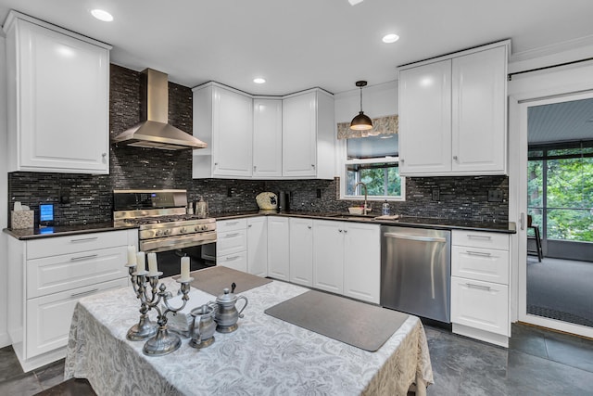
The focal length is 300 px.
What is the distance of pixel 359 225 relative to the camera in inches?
124

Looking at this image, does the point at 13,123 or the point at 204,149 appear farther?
the point at 204,149

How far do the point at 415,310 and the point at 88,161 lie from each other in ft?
10.3

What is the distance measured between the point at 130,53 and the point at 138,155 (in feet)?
3.23

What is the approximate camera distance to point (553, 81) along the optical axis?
2693mm

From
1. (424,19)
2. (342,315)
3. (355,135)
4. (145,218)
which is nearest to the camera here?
(342,315)

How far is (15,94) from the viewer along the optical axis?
2217 millimetres

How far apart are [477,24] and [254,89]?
2433 millimetres

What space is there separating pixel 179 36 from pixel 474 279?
3140 mm

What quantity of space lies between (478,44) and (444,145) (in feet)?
2.86

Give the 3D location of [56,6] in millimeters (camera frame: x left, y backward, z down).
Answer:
(1641, -2086, -1308)

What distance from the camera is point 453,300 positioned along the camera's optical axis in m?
2.60

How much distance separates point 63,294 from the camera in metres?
2.23

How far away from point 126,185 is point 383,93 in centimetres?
306

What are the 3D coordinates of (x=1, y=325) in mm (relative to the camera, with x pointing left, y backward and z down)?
(2336, -2410, 1005)

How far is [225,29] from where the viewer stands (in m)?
2.39

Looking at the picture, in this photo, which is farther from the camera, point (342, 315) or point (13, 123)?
point (13, 123)

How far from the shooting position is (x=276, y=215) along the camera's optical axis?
3867mm

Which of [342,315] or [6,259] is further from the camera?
[6,259]

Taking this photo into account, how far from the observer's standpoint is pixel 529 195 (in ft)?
9.38

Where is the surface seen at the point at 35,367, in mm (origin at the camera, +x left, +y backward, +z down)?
(1830, -2137, 1190)

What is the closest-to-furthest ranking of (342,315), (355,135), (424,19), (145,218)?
1. (342,315)
2. (424,19)
3. (145,218)
4. (355,135)

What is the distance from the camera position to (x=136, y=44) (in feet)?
8.57
